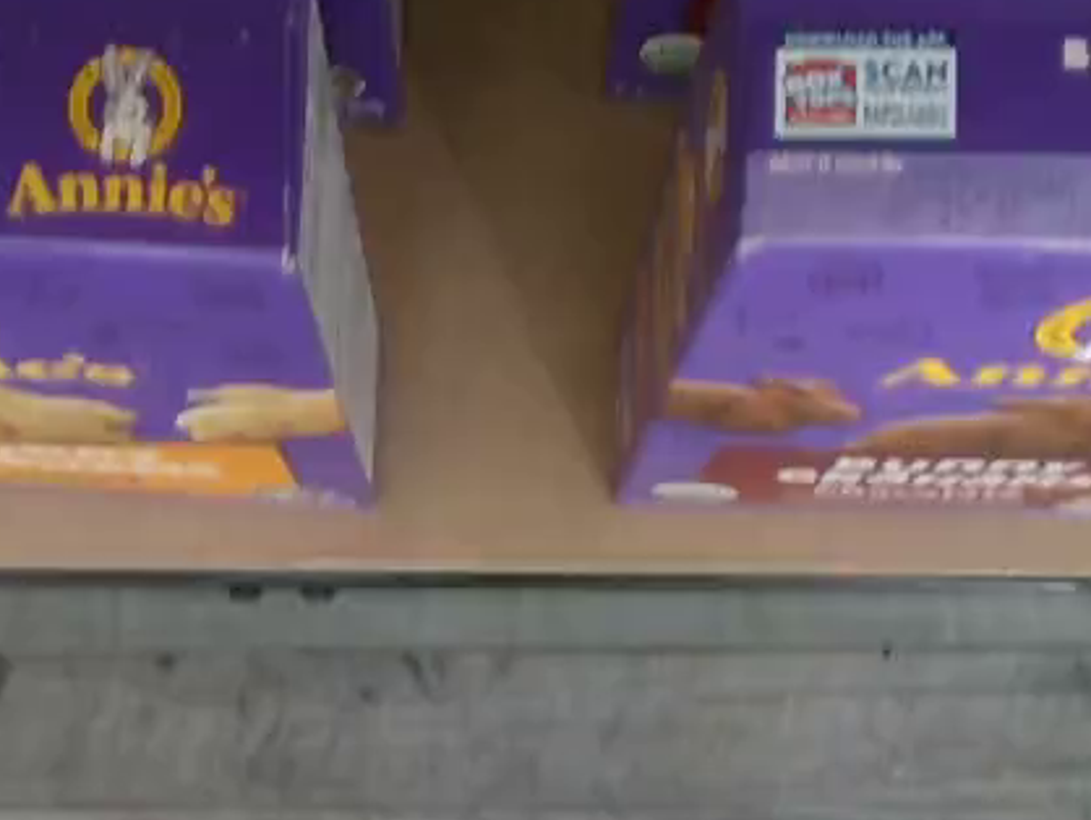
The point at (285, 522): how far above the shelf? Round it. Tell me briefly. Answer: Its height is 0 cm.
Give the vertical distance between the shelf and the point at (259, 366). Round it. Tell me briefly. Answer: It's 15 cm up.
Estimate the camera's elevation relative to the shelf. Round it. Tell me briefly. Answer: It's 41 cm up.
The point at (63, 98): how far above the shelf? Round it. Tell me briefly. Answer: Its height is 20 cm.
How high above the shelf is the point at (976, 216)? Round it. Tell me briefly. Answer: It's 20 cm up.
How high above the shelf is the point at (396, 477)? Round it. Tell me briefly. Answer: It's 0 cm up.
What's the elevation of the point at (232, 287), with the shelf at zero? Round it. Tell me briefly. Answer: Its height is 19 cm.
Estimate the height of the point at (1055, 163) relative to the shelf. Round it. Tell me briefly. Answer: It's 20 cm up.
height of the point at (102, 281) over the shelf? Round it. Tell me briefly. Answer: It's 19 cm up.
